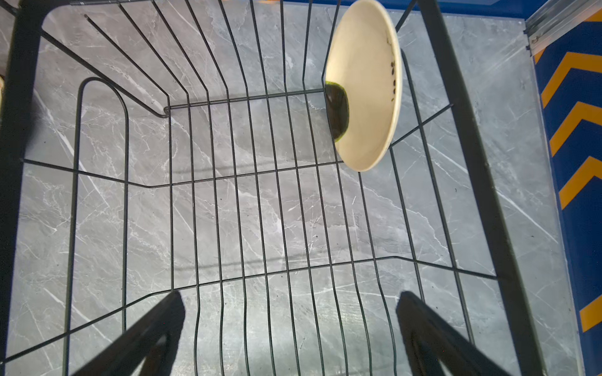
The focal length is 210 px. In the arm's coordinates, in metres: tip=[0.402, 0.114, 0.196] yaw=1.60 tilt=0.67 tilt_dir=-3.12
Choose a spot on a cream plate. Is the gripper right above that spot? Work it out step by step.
Cream plate: at (364, 56)
Where the gripper would land: (291, 255)
Error right in the picture ≈ 0.074 m
Error up in the picture ≈ 0.186 m
Picture right, in the arm's axes = (cos(yaw), sin(yaw)) = (cos(1.60), sin(1.60)) = (-0.029, 1.000)
Picture up, in the arm's axes = (-sin(yaw), cos(yaw)) = (-1.000, -0.029)
Move = error right × picture right + error up × picture up = 0.074 × (-0.029, 1.000) + 0.186 × (-1.000, -0.029) = (-0.188, 0.069) m
Goal = tip + move = (0.402, 0.114) + (-0.188, 0.069) = (0.214, 0.183) m
Length of the move = √((-0.188)² + 0.069²) = 0.200 m
Lined up (within 0.02 m)? 0.200 ≥ 0.02, so no
